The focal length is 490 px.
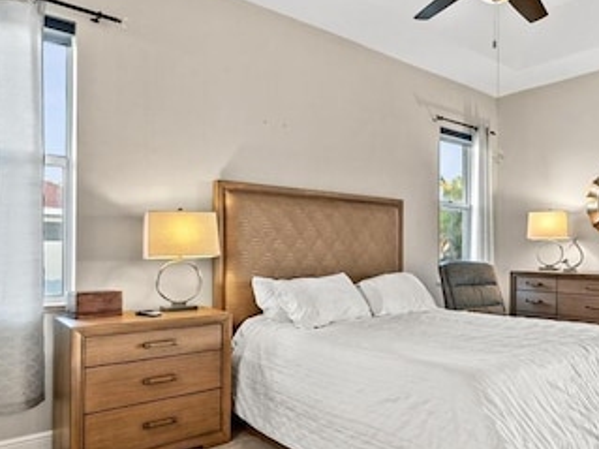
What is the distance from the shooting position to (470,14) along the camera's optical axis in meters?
3.89

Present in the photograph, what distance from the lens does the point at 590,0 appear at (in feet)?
11.6

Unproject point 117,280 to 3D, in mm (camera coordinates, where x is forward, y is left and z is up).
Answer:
(3233, 1050, -355)

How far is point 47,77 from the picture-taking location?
324cm

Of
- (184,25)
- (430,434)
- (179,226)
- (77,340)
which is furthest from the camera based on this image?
(184,25)

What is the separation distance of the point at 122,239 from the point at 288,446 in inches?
63.2

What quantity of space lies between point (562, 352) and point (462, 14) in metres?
2.94

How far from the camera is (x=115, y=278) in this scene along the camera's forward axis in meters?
3.23

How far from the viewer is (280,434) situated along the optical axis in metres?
2.65

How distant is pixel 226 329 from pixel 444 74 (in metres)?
3.49

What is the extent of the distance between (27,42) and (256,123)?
140 cm

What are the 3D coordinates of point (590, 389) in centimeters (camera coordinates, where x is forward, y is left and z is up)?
(198, -134, -76)

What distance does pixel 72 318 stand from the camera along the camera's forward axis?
288 cm

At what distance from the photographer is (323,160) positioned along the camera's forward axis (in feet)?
13.7

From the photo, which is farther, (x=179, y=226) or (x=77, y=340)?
(x=179, y=226)

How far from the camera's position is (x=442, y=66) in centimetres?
473

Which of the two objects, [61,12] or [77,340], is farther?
[61,12]

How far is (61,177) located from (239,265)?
114 centimetres

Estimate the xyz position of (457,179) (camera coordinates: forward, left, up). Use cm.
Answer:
(517, -176, 49)

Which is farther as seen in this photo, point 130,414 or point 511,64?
point 511,64

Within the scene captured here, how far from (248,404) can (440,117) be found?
3.41 metres

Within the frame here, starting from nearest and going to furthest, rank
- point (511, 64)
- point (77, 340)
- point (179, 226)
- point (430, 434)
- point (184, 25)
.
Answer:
point (430, 434) < point (77, 340) < point (179, 226) < point (184, 25) < point (511, 64)

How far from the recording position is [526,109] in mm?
5082
